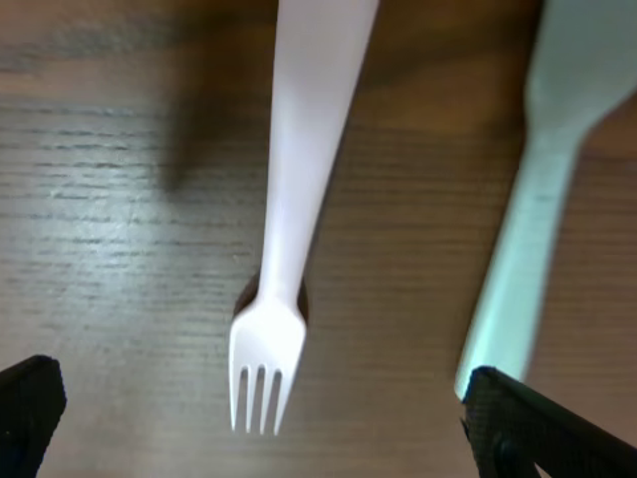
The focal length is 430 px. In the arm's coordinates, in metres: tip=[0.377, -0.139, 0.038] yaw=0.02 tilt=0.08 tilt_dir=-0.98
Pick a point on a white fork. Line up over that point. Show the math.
White fork: pixel (321, 27)
Spot straight below the gripper: (254, 284)
Offset right in the image ≈ 0.014 m
Offset up in the image ≈ 0.072 m
Image right, in the arm's axes = (cos(yaw), sin(yaw)) = (cos(0.02), sin(0.02)) = (1.000, 0.020)
Image up, in the arm's axes = (-sin(yaw), cos(yaw)) = (-0.020, 1.000)
Move = offset right × image right + offset up × image up = 0.014 × (1.000, 0.020) + 0.072 × (-0.020, 1.000) = (0.013, 0.072) m
Target = tip + move = (0.377, -0.139) + (0.013, 0.072) = (0.390, -0.067) m
Distance to move = √(0.013² + 0.072²) = 0.073 m
Lined up before the move (within 0.02 m)? 0.073 ≥ 0.02, so no
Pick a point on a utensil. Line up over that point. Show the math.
Utensil: pixel (601, 35)
Spot straight below the gripper: (254, 284)
Offset right in the image ≈ 0.075 m
Offset up in the image ≈ 0.071 m
Image right, in the arm's axes = (cos(yaw), sin(yaw)) = (cos(0.02), sin(0.02)) = (1.000, 0.020)
Image up, in the arm's axes = (-sin(yaw), cos(yaw)) = (-0.020, 1.000)
Move = offset right × image right + offset up × image up = 0.075 × (1.000, 0.020) + 0.071 × (-0.020, 1.000) = (0.074, 0.072) m
Target = tip + move = (0.377, -0.139) + (0.074, 0.072) = (0.451, -0.067) m
Distance to move = √(0.074² + 0.072²) = 0.103 m
Lined up before the move (within 0.02 m)? 0.103 ≥ 0.02, so no
